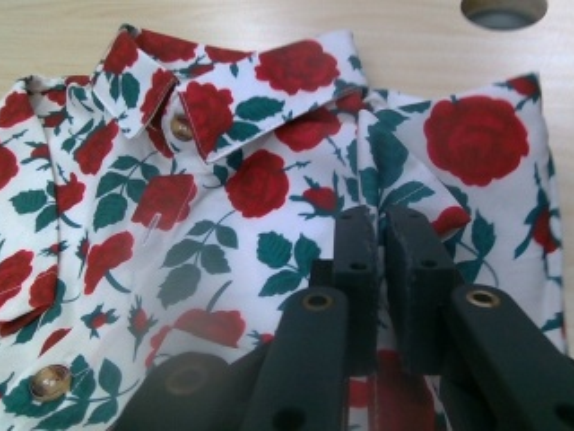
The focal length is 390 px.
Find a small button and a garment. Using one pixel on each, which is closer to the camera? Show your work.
Small button: pixel (49, 381), depth ≈ 14.1 cm
Garment: pixel (165, 173), depth ≈ 19.7 cm
Compare the depths: 14.1 < 19.7
Closer: small button
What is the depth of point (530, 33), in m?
0.221
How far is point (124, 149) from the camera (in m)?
0.197
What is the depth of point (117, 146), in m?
0.197
